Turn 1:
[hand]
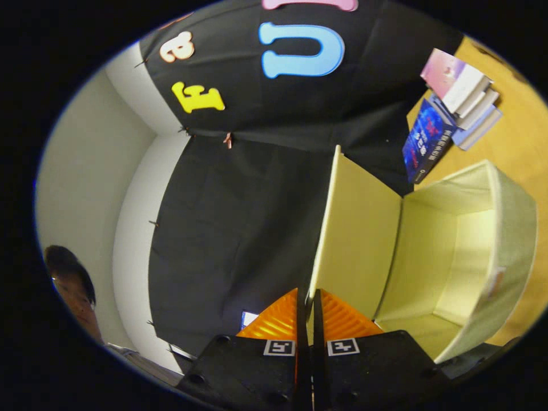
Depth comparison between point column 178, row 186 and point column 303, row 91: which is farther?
point column 178, row 186
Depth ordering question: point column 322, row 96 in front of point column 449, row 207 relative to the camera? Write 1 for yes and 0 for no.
0
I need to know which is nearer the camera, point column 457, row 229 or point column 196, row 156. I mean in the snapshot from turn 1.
point column 457, row 229
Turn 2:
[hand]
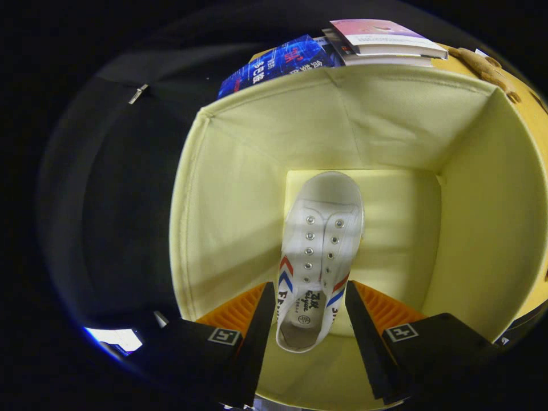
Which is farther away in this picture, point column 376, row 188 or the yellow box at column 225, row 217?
point column 376, row 188
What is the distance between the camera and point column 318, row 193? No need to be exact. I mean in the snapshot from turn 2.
approximately 19 cm
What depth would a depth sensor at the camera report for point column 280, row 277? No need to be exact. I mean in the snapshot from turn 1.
approximately 89 cm
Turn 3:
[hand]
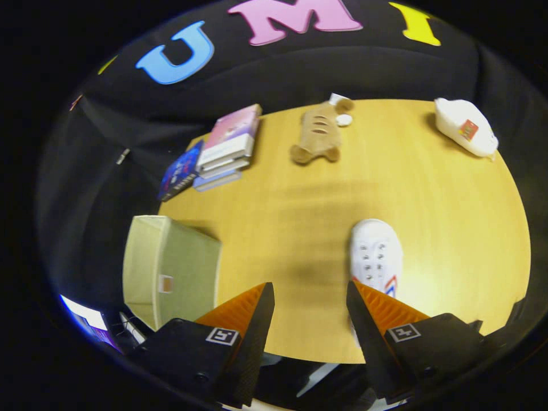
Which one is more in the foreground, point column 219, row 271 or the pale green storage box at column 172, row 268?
the pale green storage box at column 172, row 268
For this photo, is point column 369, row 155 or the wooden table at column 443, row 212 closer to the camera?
the wooden table at column 443, row 212
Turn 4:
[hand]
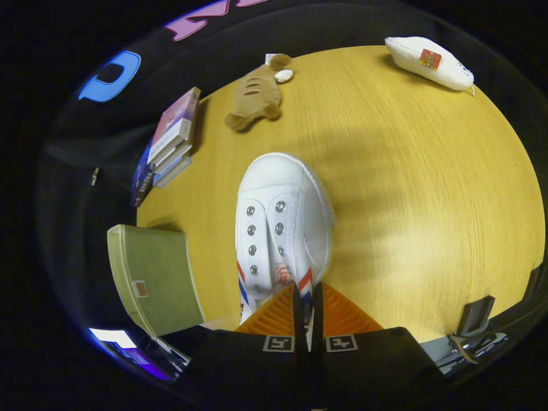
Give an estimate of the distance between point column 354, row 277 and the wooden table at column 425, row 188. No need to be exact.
approximately 16 cm
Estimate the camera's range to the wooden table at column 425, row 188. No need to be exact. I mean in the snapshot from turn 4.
approximately 18 cm
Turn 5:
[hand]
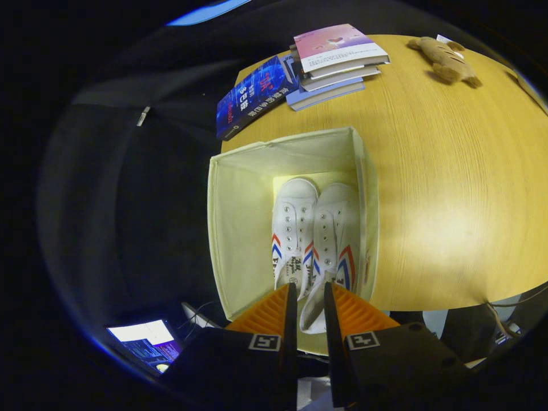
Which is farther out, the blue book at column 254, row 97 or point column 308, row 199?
the blue book at column 254, row 97
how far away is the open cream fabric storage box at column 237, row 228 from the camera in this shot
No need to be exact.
approximately 29 cm
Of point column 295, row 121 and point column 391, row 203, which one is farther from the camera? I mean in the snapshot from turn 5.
point column 295, row 121
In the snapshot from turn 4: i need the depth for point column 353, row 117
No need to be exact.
approximately 25 cm
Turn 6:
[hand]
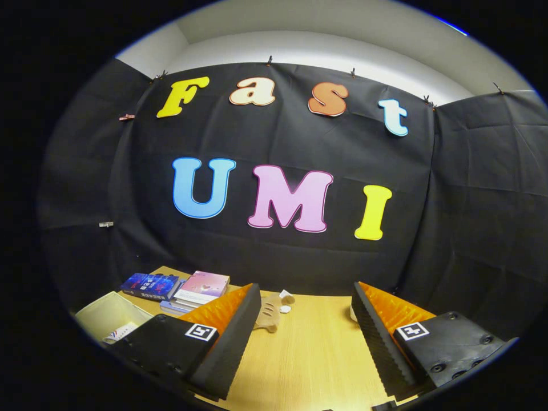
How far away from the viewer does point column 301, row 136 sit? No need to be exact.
approximately 86 cm
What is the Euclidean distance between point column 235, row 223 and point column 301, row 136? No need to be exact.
approximately 58 cm
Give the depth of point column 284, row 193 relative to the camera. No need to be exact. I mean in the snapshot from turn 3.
approximately 42 cm
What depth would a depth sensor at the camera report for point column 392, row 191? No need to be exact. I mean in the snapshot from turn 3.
approximately 31 cm
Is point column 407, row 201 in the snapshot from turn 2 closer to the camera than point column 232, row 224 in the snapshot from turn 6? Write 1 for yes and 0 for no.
1
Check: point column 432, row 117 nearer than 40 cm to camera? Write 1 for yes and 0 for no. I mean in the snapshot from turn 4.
1
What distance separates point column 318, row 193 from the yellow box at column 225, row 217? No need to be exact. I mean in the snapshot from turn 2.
approximately 10 cm
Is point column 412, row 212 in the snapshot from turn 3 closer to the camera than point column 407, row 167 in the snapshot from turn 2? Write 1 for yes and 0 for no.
0
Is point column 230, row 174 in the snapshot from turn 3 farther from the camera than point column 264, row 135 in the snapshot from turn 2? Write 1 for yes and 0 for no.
1
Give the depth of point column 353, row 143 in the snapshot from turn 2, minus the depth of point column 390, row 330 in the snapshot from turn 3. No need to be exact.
9 cm
